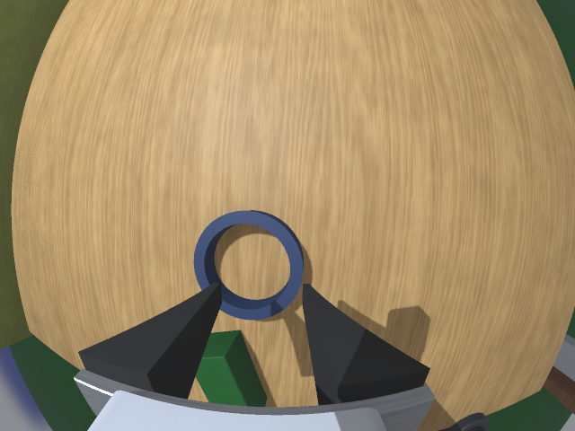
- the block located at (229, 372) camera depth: 17.4 centimeters
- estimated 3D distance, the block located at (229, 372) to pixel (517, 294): 34.2 centimeters
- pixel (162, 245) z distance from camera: 23.1 centimeters
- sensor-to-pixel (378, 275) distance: 21.1 centimeters
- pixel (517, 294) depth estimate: 19.3 centimeters
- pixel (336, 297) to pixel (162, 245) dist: 18.5 centimeters
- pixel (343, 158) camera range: 21.0 centimeters
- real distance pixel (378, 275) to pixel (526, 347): 30.1 centimeters
